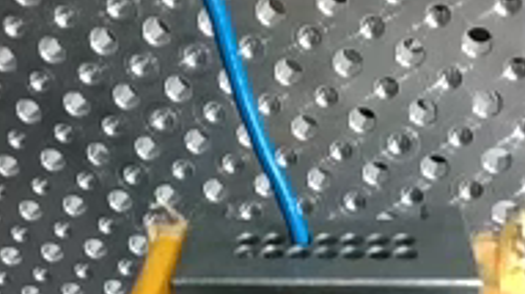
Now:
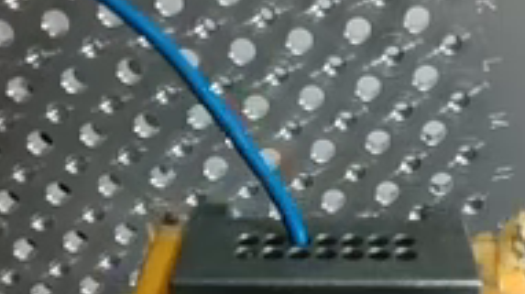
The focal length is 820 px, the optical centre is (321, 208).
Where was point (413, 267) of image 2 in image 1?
moved
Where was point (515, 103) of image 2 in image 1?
out of view
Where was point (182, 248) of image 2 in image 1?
on the gripper
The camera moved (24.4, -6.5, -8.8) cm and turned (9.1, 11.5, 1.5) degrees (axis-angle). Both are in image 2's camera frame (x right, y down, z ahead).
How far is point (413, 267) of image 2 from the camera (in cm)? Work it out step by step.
Match in image 1: it moved, so can't triangulate
Depth by eye ≈ 11.6 cm
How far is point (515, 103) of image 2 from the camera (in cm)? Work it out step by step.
Match in image 1: out of view, so can't triangulate
Depth by eye ≈ 28.6 cm
